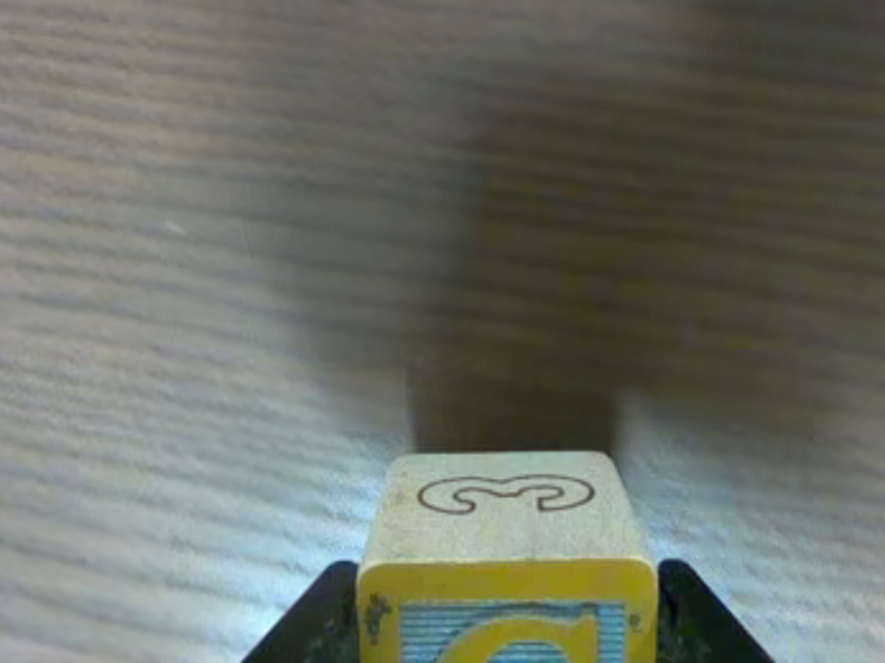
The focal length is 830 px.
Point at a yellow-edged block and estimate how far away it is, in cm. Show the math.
Position in the image: (506, 577)
Edges: (360, 614), (654, 614)
Apparent size = 654 - 360 = 294 px
True size ~ 2.7 cm
Distance = focal length * true size / apparent size = 830 * 2.7 / 294 = 7.6 cm
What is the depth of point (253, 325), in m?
0.127
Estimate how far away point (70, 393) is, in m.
0.131
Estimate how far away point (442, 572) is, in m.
0.077
